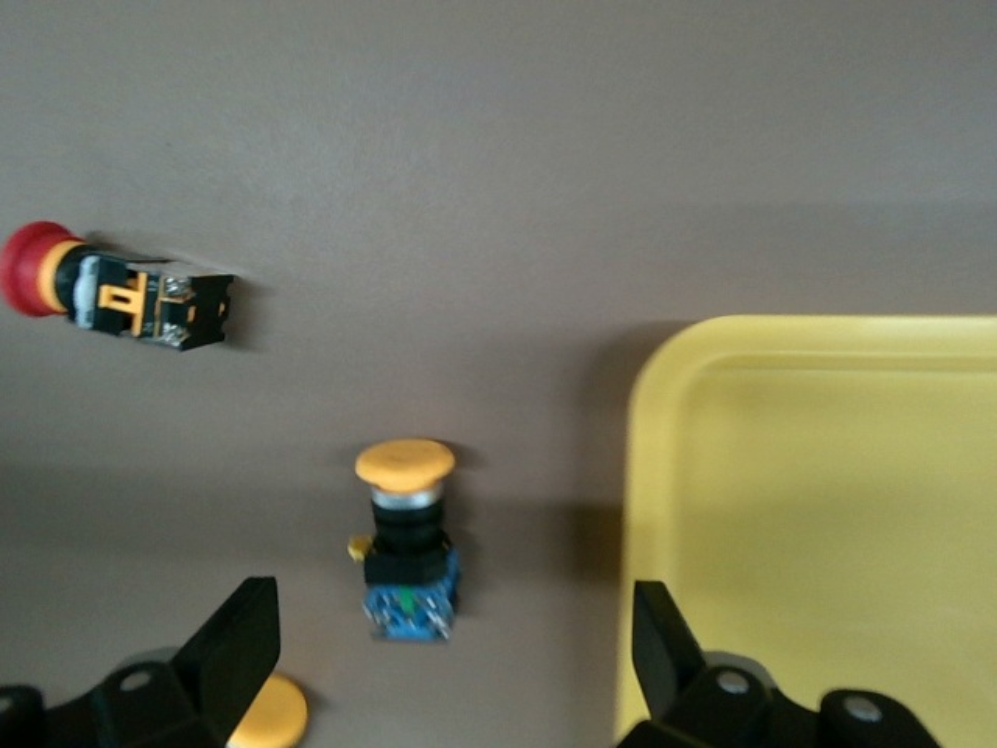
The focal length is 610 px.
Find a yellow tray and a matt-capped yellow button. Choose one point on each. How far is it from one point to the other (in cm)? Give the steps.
Yellow tray: at (812, 463), depth ~ 24.8 cm
Matt-capped yellow button: at (402, 466), depth ~ 23.5 cm
Gap across the image ~ 16.7 cm
Depth gap = 24.8 - 23.5 = 1.3 cm
Straight-line distance = sqrt(gap across the image**2 + depth gap**2) = sqrt(16.7**2 + 1.3**2) = 16.8 cm
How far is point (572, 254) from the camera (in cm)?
24.1
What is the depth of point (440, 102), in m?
0.236
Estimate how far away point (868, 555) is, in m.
0.253
